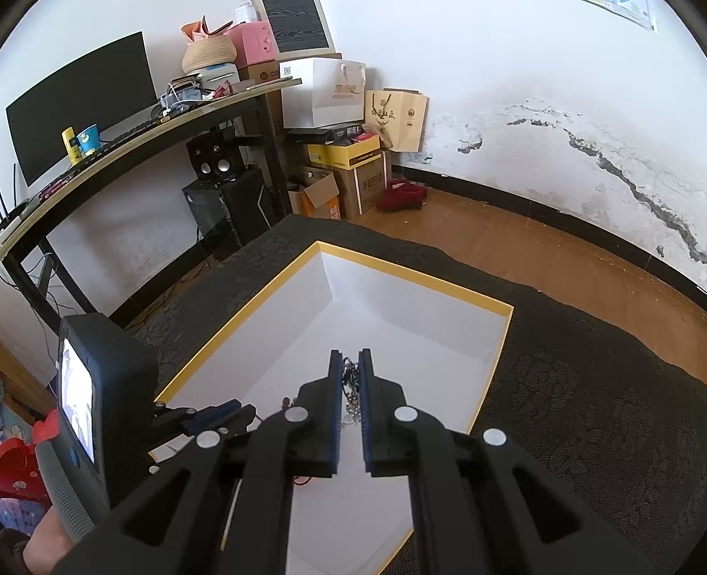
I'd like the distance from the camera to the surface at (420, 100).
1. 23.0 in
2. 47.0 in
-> 2
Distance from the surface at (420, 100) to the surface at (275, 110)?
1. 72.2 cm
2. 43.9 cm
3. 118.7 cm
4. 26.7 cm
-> 1
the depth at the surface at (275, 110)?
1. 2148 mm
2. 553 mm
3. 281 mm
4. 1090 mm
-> 4
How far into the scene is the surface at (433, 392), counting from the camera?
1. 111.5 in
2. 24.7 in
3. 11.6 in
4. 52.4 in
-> 3
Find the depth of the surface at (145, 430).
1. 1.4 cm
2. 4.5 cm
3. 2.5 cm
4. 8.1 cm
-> 4
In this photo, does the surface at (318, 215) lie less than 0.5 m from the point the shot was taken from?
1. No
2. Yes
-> 1
